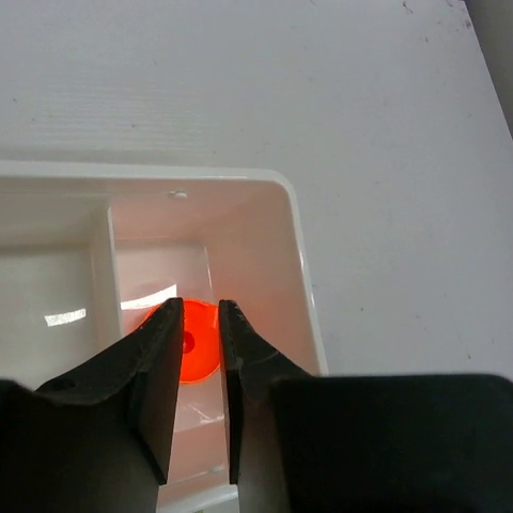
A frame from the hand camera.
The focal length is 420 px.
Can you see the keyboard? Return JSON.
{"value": false}
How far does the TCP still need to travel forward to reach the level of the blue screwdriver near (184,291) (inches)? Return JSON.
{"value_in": null}
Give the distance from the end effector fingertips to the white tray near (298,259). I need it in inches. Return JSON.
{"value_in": 2.9}
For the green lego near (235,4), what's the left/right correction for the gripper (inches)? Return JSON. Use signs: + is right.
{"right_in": null}
